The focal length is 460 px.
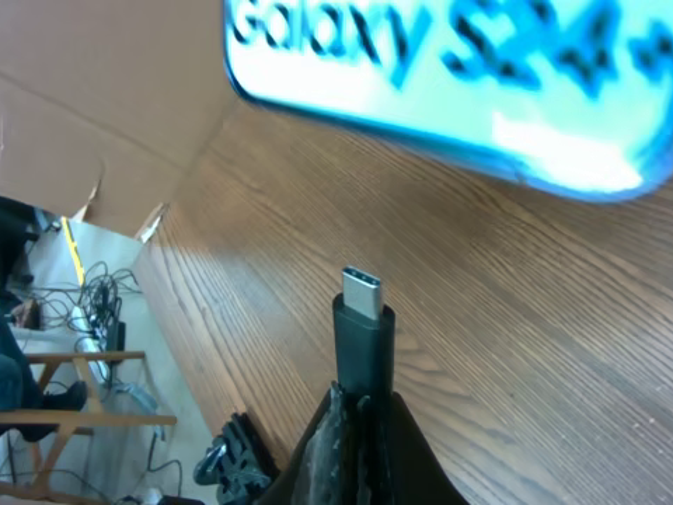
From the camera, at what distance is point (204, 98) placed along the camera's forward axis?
2.429 ft

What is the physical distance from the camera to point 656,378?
0.986 ft

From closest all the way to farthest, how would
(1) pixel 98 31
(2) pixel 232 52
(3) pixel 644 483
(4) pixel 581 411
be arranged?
1. (2) pixel 232 52
2. (3) pixel 644 483
3. (4) pixel 581 411
4. (1) pixel 98 31

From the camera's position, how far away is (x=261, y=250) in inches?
24.33

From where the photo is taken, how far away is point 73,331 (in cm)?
277.3

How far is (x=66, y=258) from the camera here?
10.552 ft

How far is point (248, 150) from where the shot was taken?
27.79 inches

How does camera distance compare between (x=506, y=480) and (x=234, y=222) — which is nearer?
(x=506, y=480)

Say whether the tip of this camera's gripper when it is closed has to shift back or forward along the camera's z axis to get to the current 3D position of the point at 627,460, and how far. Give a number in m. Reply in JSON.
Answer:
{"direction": "forward", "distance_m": 0.204}

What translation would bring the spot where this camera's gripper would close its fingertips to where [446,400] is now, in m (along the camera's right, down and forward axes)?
(0.090, 0.097, 0.301)

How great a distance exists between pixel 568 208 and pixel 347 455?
0.371 meters

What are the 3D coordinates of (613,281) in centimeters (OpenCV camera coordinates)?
(21.6, 2.3, 33.6)

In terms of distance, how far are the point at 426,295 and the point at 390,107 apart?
15.43 inches

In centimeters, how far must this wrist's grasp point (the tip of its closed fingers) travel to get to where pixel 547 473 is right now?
30.8

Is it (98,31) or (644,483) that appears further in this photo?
(98,31)

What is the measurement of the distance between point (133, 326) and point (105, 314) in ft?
1.009

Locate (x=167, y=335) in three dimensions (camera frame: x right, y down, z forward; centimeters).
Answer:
(-24.8, 12.4, 69.7)

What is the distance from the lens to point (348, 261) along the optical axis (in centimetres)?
51.4

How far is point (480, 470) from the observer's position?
36.0 cm

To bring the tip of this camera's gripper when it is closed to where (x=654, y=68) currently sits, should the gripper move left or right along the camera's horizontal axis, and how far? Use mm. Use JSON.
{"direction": "right", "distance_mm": 19}

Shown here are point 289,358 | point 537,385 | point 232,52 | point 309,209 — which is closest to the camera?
point 232,52

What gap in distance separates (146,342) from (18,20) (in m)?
1.951

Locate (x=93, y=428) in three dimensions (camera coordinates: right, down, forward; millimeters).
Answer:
(-1185, 863, 2325)

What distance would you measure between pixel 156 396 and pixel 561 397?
2.102m

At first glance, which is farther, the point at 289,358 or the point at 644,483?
the point at 289,358

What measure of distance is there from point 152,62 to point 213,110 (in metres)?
0.115

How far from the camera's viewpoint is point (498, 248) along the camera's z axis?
404 mm
